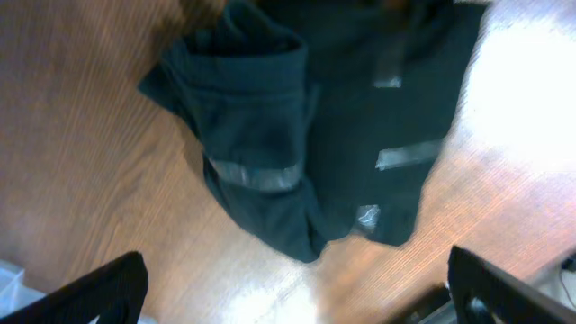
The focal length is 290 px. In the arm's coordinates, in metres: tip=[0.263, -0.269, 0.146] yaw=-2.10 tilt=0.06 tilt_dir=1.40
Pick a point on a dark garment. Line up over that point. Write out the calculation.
Dark garment: at (232, 80)
Spot straight below the gripper: (293, 162)
Error right in the picture ≈ -0.032 m
Error up in the picture ≈ 0.045 m
Picture right, in the arm's axes = (cos(yaw), sin(yaw)) = (cos(-2.10), sin(-2.10)) = (-0.505, -0.863)
Picture up, in the arm's axes = (-sin(yaw), cos(yaw)) = (0.863, -0.505)
Move = error right × picture right + error up × picture up = -0.032 × (-0.505, -0.863) + 0.045 × (0.863, -0.505) = (0.055, 0.005) m
Goal = tip + move = (0.263, -0.269) + (0.055, 0.005) = (0.318, -0.264) m
Distance to move = √(0.055² + 0.005²) = 0.055 m
Lined up to begin with (within 0.02 m)? 0.055 ≥ 0.02, so no
